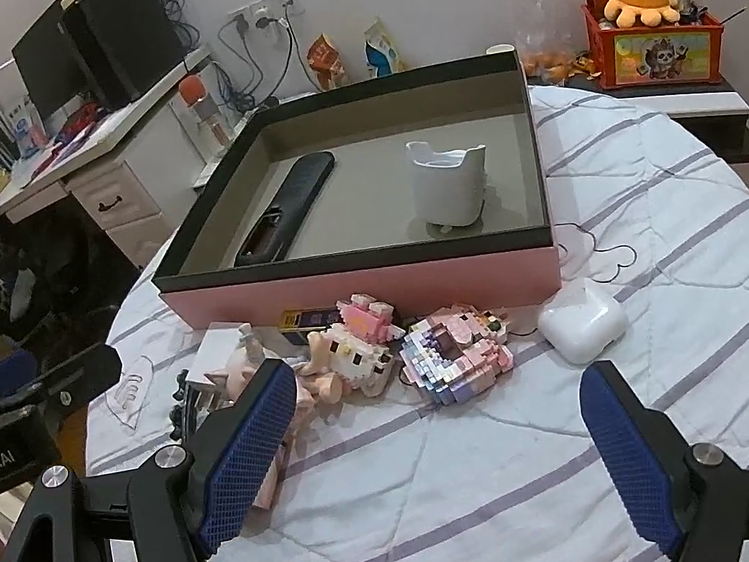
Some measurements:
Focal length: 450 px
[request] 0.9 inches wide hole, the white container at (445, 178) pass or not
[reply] No
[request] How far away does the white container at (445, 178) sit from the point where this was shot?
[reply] 28.5 centimeters
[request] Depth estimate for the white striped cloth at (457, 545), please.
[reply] 17.1 centimeters
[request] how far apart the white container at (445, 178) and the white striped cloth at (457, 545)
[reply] 21.5 centimeters
